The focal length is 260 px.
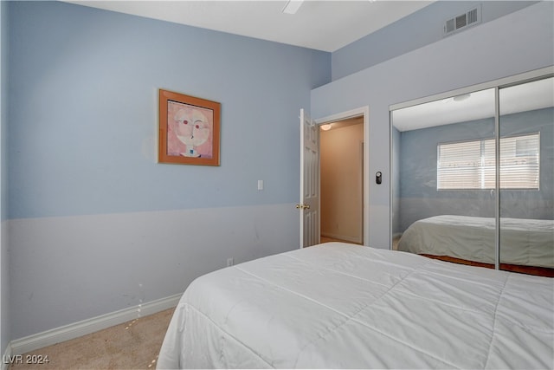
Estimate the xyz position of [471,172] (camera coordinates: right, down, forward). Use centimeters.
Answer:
(164, -11, 220)

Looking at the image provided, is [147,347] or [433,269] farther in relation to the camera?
[147,347]

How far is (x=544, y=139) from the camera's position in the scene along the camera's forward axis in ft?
6.07

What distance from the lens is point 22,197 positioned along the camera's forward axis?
178 cm

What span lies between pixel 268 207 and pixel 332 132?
3.15 meters

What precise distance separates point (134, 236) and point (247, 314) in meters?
1.70

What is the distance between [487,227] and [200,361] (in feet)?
7.52

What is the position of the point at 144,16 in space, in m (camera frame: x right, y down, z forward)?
(-1.15, -1.46, 2.26)

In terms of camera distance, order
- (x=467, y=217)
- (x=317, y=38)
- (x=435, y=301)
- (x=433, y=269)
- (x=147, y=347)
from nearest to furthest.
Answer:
(x=435, y=301) < (x=433, y=269) < (x=147, y=347) < (x=467, y=217) < (x=317, y=38)

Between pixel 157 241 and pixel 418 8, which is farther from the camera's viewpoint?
pixel 418 8

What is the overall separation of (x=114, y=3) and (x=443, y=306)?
2.87 metres

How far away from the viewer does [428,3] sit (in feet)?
8.97

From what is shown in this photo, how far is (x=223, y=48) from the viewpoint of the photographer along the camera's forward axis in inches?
109

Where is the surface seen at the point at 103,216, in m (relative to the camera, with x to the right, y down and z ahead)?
(-1.38, 0.25, 2.08)

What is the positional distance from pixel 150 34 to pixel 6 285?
217 cm

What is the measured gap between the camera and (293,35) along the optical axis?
3.09 m

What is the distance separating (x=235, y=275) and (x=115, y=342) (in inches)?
52.9

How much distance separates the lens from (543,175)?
1.86m

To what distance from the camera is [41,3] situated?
1834mm

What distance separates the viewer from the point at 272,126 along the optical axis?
3.17 m

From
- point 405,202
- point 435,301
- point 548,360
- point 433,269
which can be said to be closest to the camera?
point 548,360

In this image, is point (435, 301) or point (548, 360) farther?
point (435, 301)

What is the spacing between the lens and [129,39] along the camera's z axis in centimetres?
219
